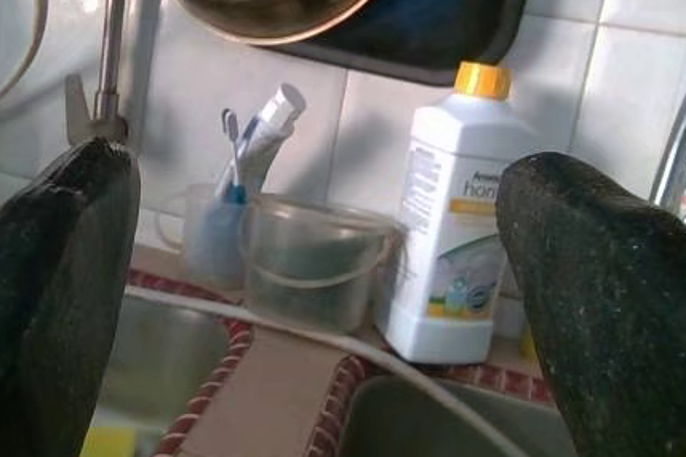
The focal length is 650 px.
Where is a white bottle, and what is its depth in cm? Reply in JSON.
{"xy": [434, 309], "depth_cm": 47.8}
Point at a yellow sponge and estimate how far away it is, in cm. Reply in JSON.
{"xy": [107, 453], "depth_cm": 52.7}
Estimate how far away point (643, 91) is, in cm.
51.4
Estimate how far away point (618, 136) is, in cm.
52.3
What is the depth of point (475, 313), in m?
0.486
